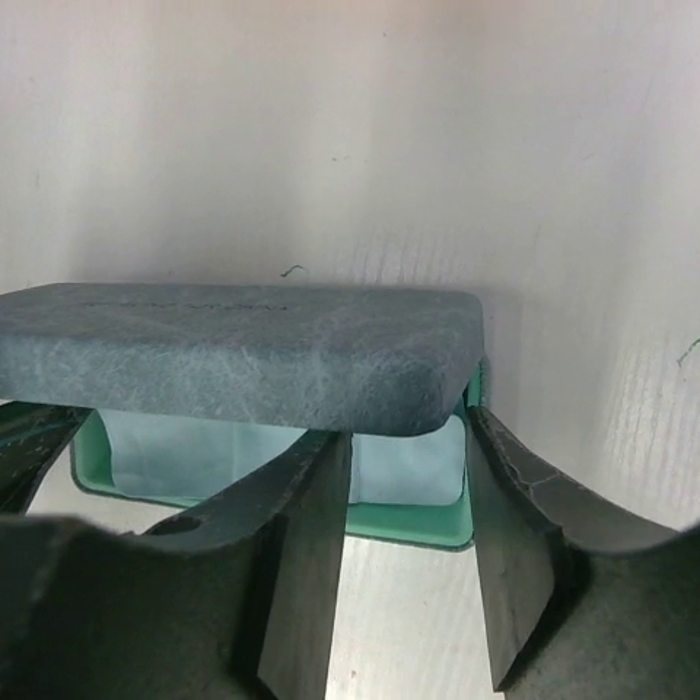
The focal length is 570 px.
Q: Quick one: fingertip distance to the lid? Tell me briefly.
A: 4.0 centimeters from the fingertips.
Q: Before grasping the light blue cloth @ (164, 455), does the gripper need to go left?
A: Yes
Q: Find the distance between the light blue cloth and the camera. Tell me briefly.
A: 21.4 centimeters.
